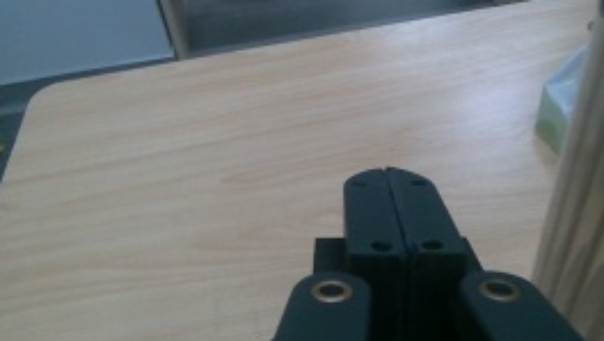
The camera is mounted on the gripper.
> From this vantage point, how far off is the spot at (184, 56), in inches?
I'd estimate 63.3 inches.
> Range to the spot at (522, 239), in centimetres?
It's roughly 29.8 centimetres from the lens.
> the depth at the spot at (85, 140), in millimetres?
415 millimetres from the camera.
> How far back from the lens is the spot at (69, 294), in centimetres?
Its depth is about 30.2 centimetres.
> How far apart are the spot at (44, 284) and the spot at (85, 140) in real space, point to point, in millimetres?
That's roughly 143 millimetres.
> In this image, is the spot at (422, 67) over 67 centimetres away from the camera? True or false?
False.
